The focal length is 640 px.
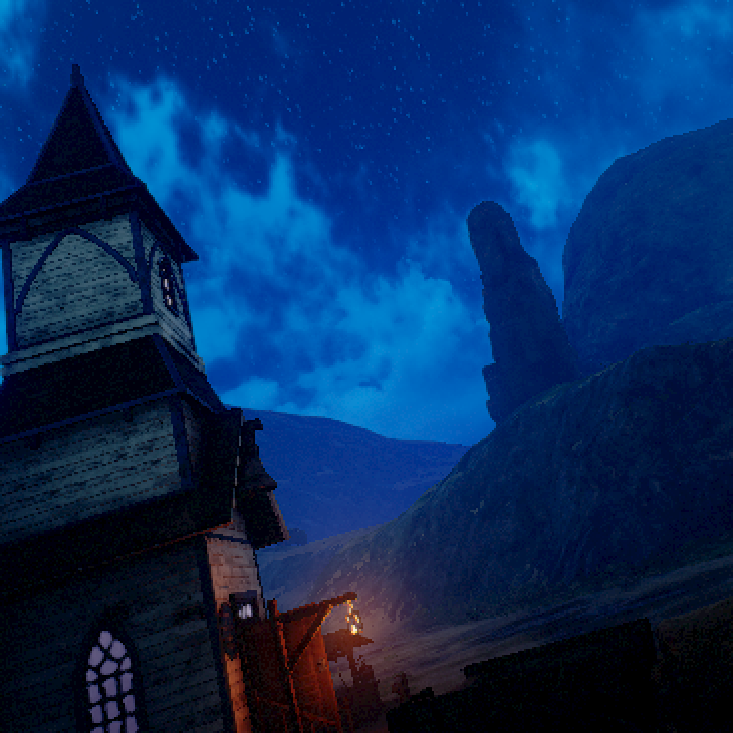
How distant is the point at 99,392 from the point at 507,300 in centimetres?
6468

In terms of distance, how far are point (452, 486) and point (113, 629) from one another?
49.2 meters

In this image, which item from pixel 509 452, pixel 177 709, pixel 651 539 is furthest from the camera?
pixel 509 452

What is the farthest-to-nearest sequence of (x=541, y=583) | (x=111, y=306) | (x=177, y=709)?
(x=541, y=583), (x=111, y=306), (x=177, y=709)

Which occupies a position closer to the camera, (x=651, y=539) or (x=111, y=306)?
(x=111, y=306)

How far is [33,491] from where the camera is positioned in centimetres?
1399

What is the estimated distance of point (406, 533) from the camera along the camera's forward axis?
61020 millimetres

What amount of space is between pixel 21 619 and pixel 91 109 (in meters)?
13.4

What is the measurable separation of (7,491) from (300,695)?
7.18 meters

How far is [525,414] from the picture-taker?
188ft

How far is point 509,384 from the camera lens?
238ft

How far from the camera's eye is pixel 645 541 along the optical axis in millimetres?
33385

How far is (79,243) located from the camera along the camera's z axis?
16147 mm

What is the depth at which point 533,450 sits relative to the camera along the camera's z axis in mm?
52724

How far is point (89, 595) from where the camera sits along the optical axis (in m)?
13.2

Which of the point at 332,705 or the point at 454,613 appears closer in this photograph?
the point at 332,705

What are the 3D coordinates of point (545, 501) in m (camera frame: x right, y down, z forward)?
(13.18, 9.64, 47.09)

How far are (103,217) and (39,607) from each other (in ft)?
28.4

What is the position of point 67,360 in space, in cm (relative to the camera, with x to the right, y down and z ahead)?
(-663, -22, 1512)

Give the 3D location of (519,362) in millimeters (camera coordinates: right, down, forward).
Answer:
(17501, -655, 72007)

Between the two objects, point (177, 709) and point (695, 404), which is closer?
point (177, 709)

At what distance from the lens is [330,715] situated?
13.4 metres

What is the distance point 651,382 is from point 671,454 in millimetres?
8957
